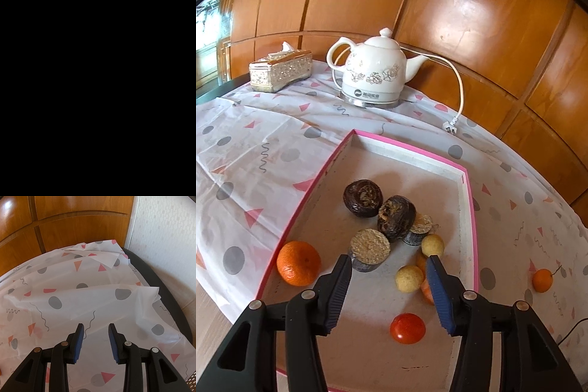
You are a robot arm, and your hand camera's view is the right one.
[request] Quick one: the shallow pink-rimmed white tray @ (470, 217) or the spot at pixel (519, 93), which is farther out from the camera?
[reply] The spot at pixel (519, 93)
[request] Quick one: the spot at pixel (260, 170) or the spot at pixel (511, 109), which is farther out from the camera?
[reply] The spot at pixel (511, 109)
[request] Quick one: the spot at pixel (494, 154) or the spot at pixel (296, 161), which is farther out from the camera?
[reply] The spot at pixel (494, 154)
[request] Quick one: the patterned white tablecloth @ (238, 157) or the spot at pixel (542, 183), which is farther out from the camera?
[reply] The spot at pixel (542, 183)
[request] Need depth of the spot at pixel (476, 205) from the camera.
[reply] 0.269 meters
